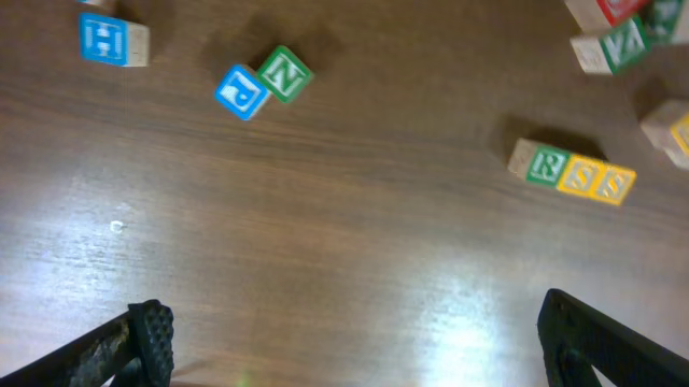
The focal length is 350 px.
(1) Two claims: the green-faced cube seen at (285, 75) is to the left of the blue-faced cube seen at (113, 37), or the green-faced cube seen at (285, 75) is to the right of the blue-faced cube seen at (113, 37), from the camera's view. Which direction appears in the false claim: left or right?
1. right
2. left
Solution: 2. left
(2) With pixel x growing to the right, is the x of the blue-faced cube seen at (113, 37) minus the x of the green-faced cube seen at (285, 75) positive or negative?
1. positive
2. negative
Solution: 2. negative
